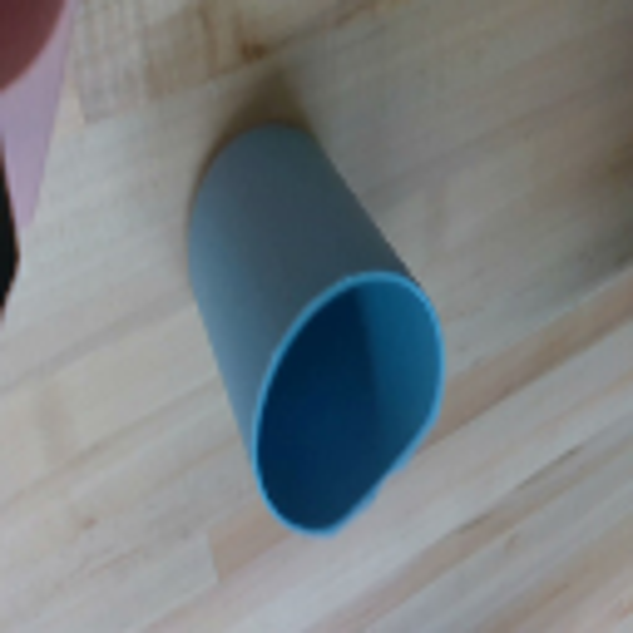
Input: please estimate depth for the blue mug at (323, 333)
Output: 29.6 centimeters
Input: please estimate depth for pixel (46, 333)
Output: 26.8 centimeters
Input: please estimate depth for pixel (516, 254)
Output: 37.3 centimeters
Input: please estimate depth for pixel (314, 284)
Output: 20.1 centimeters
